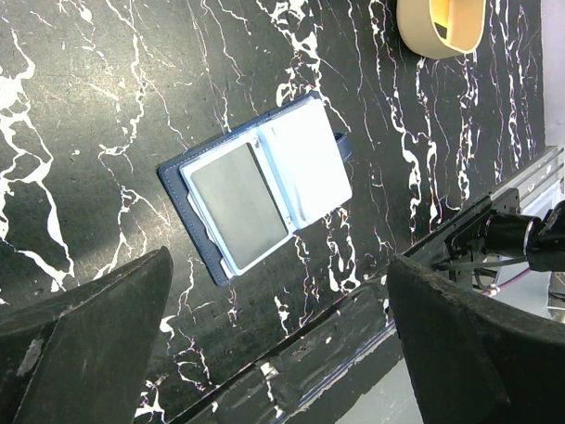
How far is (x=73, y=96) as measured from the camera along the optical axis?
8.44 inches

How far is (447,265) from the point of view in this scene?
0.476 m

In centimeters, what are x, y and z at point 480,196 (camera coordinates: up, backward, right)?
(2.2, -51.5, 28.2)

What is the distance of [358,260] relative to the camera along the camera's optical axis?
37.8 centimetres

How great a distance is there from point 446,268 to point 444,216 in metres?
0.070

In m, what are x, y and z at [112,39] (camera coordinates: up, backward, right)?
(0.107, -0.223, -0.105)

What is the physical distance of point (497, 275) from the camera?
1.881 feet

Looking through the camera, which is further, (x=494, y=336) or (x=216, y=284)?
(x=216, y=284)

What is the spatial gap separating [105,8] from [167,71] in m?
0.049

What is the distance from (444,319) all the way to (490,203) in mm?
515

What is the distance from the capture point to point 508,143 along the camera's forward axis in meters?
0.550

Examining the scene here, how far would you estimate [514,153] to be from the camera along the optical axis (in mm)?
565

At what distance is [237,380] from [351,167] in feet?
0.725

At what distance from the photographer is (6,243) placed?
203 mm

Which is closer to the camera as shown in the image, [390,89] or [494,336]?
[494,336]

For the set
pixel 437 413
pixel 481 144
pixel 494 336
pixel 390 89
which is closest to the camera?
pixel 494 336

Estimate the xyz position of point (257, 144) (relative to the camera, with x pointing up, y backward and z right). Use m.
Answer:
(0.053, -0.285, -0.020)

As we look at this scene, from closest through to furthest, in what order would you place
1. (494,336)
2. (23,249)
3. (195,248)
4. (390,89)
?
(494,336), (23,249), (195,248), (390,89)

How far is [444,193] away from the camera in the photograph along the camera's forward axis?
460 millimetres

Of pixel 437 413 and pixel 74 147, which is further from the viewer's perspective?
pixel 74 147

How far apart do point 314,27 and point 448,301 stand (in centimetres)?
28.5

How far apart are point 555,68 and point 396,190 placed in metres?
0.445

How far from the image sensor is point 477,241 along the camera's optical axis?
50.1 centimetres
